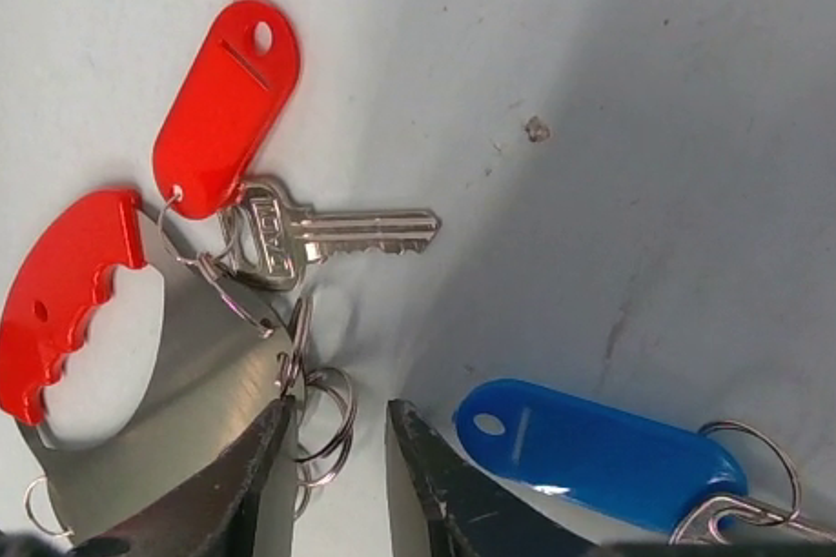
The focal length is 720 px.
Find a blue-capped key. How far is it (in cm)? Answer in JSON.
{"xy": [623, 465], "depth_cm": 11.9}
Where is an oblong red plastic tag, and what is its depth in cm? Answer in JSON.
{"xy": [243, 73], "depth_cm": 13.8}
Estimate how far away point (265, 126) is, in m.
0.14
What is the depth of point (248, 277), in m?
0.16
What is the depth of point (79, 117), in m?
0.18
